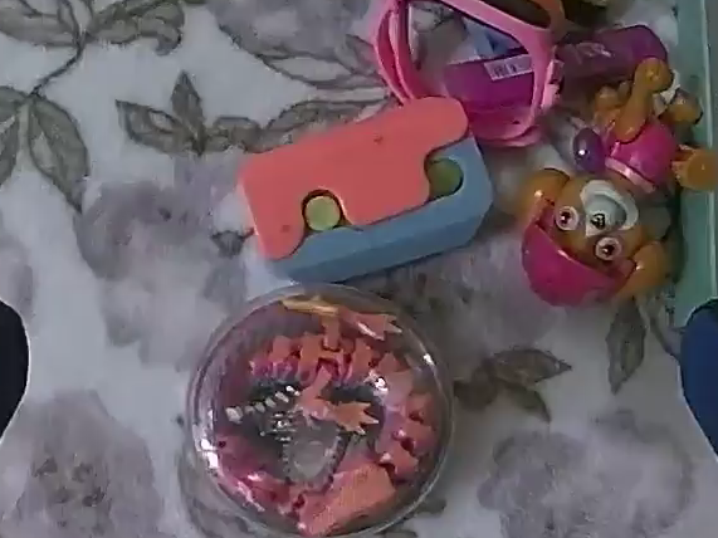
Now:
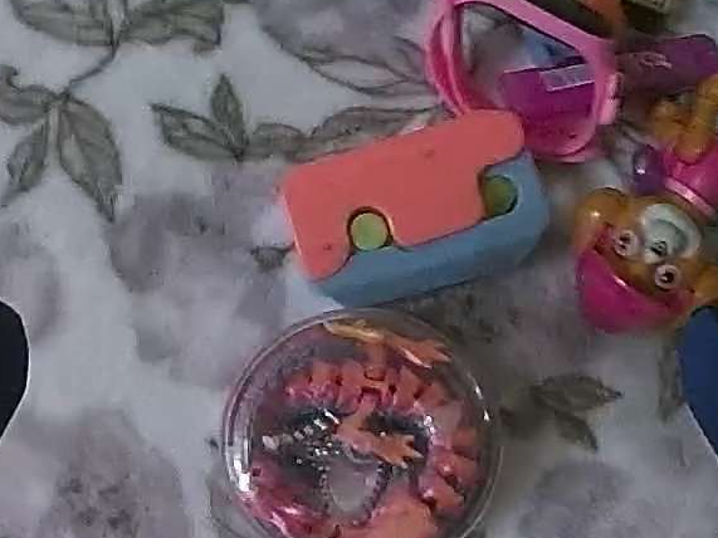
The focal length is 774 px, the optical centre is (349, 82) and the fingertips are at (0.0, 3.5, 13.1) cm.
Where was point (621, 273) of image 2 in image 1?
[565, 247]
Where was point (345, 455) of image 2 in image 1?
[306, 424]
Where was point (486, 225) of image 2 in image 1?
[433, 205]
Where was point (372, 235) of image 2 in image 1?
[326, 217]
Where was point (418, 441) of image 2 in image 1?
[374, 409]
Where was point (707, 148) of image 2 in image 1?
[642, 127]
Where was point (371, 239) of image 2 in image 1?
[325, 220]
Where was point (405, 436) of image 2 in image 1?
[362, 404]
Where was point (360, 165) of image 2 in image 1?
[313, 152]
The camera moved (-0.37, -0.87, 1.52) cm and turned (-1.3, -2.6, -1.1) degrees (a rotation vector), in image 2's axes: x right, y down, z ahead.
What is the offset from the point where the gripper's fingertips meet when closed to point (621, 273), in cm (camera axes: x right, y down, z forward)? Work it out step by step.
Match in image 1: (565, 247)
Lens distortion: too large to triangulate
Depth ~ 20.2 cm
Right of the camera ~ 7.6 cm
Down from the camera ~ 5.3 cm
From the fingertips = (right, down, depth) - fingertips = (7.6, 5.3, 20.2) - (0.0, 3.5, 13.1) = (7.6, 1.8, 7.1) cm
Between the fingers? no
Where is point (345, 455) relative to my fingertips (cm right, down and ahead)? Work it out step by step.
Match in image 1: (306, 424)
Lens distortion: too large to triangulate
Depth ~ 18.1 cm
Right of the camera ~ -0.1 cm
Down from the camera ~ 9.5 cm
From the fingertips = (right, down, depth) - fingertips = (-0.1, 9.5, 18.1) - (0.0, 3.5, 13.1) = (-0.1, 6.0, 5.0) cm
Between the fingers? no
